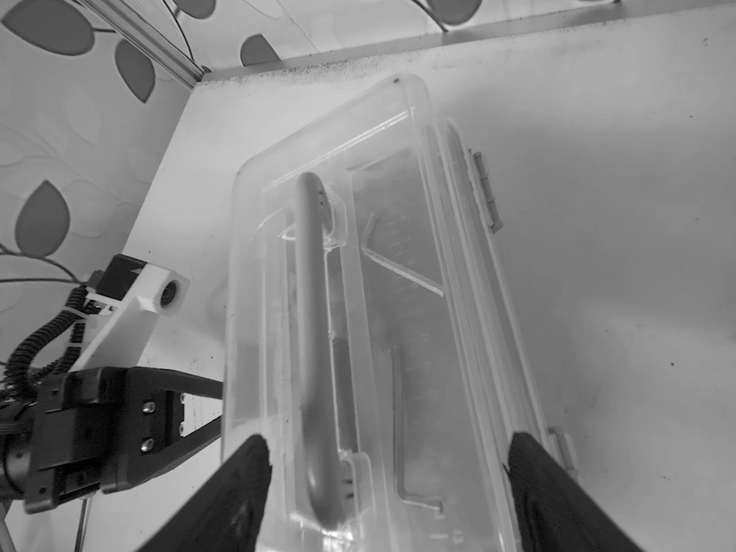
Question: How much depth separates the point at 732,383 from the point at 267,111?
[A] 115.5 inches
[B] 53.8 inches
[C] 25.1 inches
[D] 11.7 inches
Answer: [D] 11.7 inches

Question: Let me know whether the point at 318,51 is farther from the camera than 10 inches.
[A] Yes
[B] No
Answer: [A] Yes

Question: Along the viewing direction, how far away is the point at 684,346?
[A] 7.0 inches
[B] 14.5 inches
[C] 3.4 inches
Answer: [A] 7.0 inches

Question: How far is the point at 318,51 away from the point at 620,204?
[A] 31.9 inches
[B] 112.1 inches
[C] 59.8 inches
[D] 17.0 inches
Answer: [D] 17.0 inches

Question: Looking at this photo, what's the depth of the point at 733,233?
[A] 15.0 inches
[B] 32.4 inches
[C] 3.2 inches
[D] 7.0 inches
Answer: [D] 7.0 inches

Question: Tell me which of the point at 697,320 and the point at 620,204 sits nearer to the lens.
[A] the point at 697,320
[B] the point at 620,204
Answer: [A] the point at 697,320

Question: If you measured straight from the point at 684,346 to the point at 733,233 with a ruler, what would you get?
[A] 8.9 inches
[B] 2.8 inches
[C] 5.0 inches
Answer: [B] 2.8 inches

